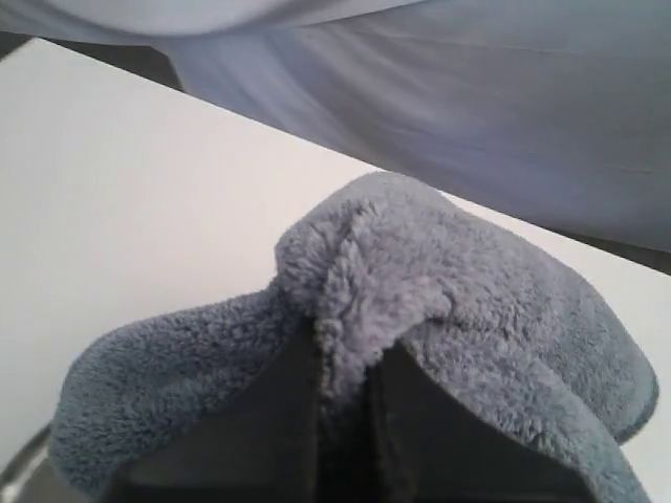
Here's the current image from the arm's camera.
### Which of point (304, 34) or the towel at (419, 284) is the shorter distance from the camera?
The towel at (419, 284)

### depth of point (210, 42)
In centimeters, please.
129.2 cm

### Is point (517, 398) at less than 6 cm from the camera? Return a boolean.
False

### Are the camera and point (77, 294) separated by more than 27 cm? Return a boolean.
True

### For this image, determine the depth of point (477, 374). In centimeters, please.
10.4 cm

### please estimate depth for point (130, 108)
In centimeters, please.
73.2 cm

